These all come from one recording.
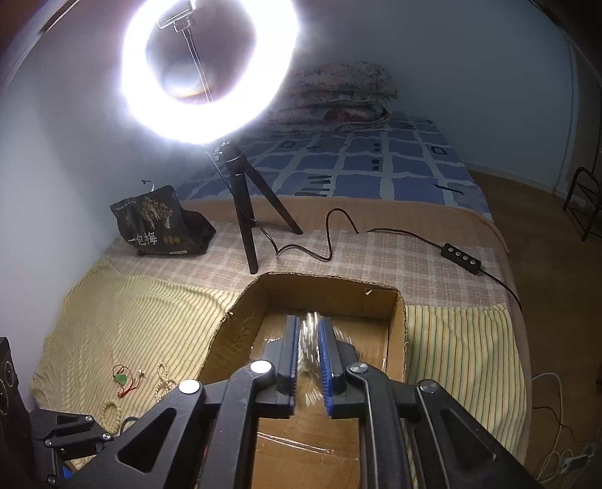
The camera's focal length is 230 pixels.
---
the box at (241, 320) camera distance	25 centimetres
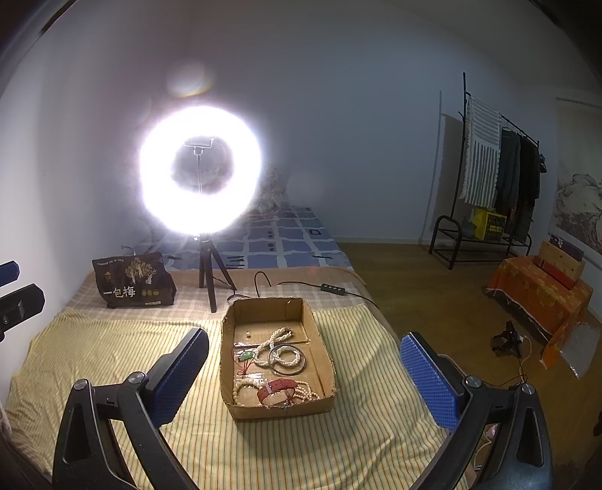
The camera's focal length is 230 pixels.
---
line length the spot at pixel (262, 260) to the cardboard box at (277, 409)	64 centimetres
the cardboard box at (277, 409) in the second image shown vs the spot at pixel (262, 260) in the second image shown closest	the cardboard box at (277, 409) in the second image shown
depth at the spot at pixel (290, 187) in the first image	57 centimetres
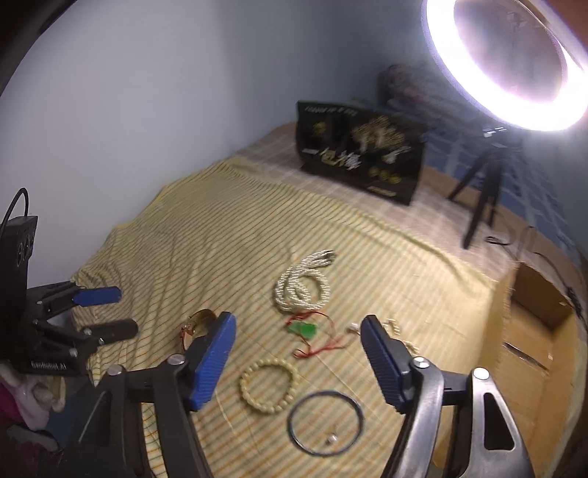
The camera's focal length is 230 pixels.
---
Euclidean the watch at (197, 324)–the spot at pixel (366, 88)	106 centimetres
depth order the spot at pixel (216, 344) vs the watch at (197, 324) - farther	the watch at (197, 324)
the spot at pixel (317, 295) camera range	26 centimetres
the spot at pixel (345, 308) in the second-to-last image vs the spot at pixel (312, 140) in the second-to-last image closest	the spot at pixel (345, 308) in the second-to-last image
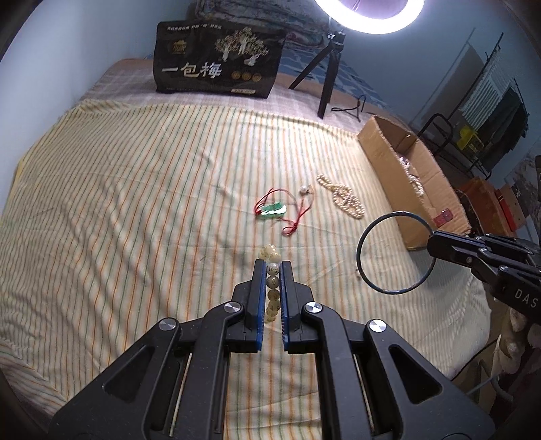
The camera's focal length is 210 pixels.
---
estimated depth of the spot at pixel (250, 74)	33 centimetres
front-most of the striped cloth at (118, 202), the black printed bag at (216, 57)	the striped cloth
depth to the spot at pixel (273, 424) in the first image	20 centimetres
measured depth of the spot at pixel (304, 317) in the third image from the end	50 centimetres
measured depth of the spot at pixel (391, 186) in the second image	183 centimetres
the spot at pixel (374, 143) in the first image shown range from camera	74 centimetres
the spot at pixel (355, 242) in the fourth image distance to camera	24 centimetres
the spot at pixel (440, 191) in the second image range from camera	188 centimetres
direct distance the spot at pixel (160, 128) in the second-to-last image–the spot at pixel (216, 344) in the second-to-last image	47 centimetres
